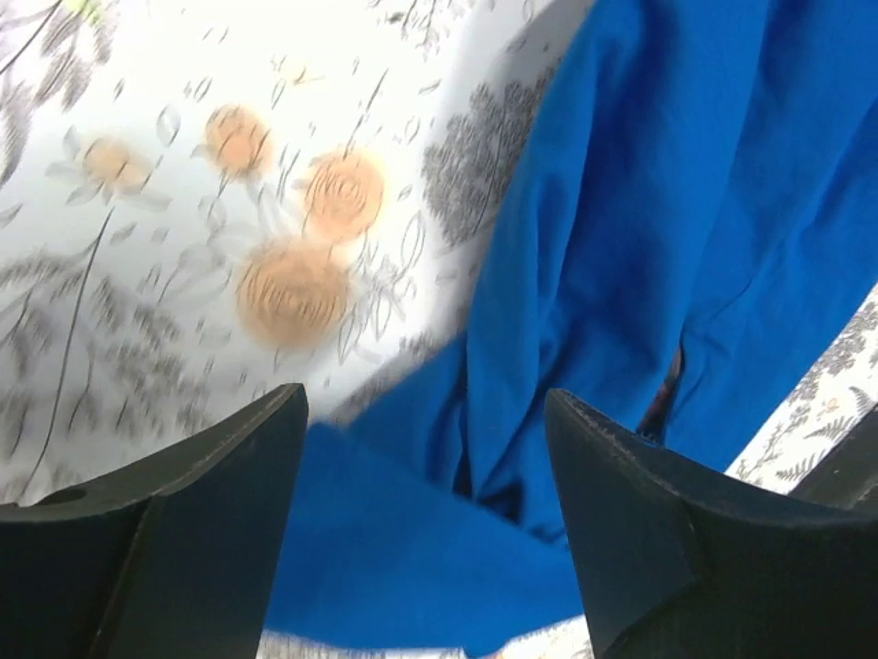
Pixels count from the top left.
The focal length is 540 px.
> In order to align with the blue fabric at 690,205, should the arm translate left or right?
right
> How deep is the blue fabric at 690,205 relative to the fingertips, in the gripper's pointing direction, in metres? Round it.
0.06
